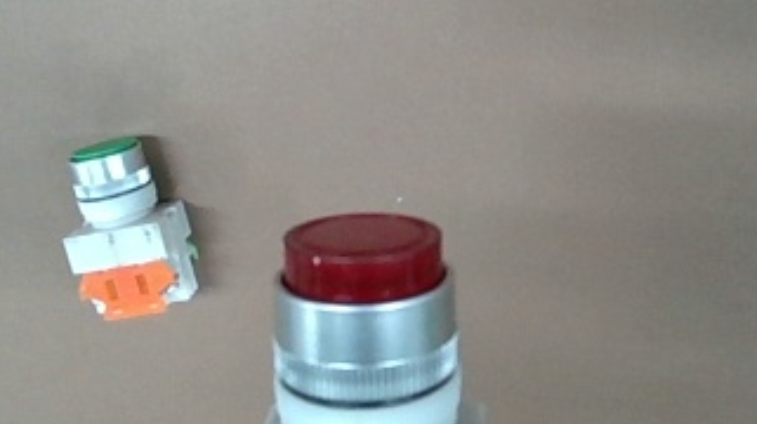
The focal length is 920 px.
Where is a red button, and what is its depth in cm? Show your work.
Position in the image: (354, 257)
Edges: (286, 259), (442, 259)
Span in the image = 442 - 286 = 156 px
Actual span ≈ 2.3 cm
Distance from the camera = focal length · actual span / span in the image = 920 · 2.3 / 156 = 13.6 cm
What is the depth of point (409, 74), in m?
0.33
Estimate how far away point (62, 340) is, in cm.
37.1
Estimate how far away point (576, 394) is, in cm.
36.6
